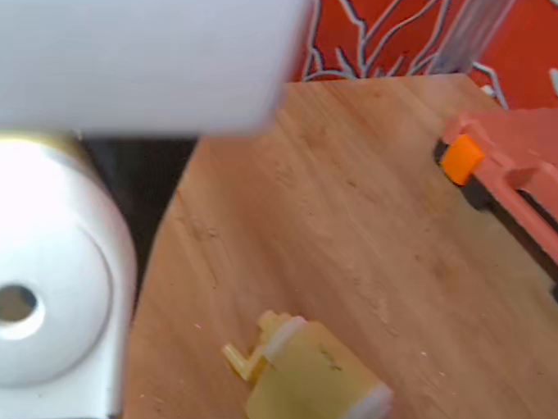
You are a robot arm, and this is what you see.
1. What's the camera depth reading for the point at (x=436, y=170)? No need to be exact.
28 in
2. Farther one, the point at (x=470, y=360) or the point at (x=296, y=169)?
The point at (x=296, y=169)
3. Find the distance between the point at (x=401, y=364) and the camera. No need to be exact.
20 in
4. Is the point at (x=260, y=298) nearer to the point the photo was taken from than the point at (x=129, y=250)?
No
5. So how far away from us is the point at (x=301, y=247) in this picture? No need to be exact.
22 in
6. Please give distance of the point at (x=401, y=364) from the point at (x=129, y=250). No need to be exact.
17 in
